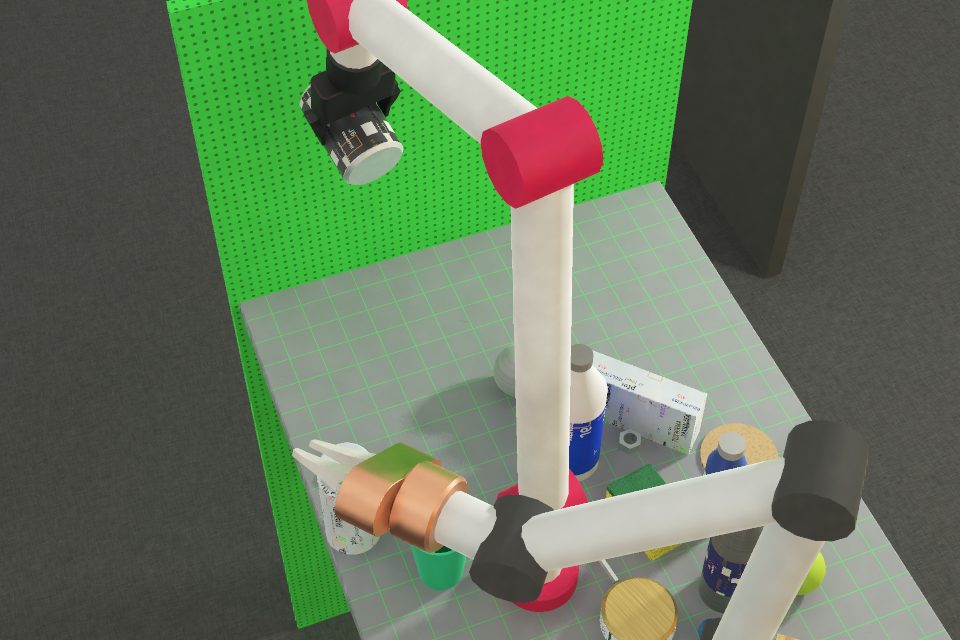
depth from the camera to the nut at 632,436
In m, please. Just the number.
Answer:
1.81
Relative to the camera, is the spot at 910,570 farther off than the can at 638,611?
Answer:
yes
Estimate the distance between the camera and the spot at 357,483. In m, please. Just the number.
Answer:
1.30
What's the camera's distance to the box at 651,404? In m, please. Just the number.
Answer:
1.76
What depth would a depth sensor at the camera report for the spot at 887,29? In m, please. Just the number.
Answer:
3.70
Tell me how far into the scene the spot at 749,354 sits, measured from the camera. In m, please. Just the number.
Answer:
1.89
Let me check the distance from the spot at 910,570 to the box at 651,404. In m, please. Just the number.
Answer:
1.23
